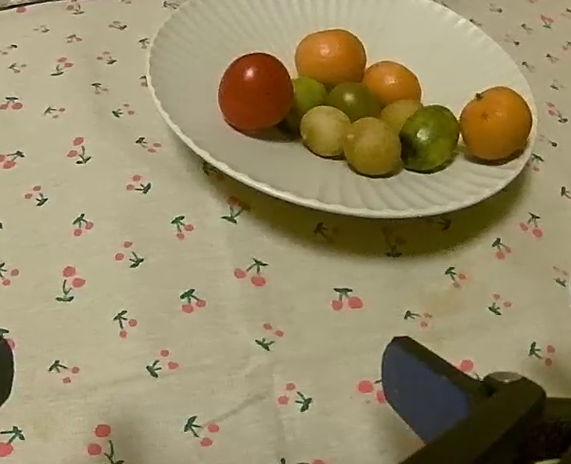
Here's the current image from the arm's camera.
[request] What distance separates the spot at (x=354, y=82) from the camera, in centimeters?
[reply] 30 centimeters.
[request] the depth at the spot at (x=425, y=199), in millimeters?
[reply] 247 millimeters.
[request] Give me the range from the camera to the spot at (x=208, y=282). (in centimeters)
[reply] 25 centimeters.
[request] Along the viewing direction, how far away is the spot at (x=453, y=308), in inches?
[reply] 10 inches.
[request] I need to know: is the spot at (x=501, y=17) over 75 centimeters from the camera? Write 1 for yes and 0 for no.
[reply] 0
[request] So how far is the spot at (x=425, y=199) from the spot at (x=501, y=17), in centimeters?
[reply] 27 centimeters.
